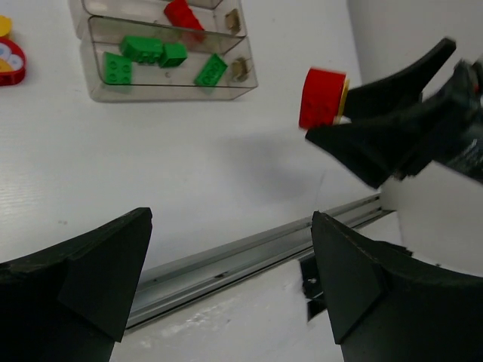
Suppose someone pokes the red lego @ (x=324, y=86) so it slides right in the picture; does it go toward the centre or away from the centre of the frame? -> away from the centre
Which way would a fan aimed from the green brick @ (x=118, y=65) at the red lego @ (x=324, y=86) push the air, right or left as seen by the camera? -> right
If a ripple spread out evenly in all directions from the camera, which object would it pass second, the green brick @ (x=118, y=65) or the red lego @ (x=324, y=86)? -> the green brick
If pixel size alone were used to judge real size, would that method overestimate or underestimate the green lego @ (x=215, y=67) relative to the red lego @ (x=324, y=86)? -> underestimate
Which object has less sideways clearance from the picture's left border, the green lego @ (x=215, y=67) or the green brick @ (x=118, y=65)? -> the green brick
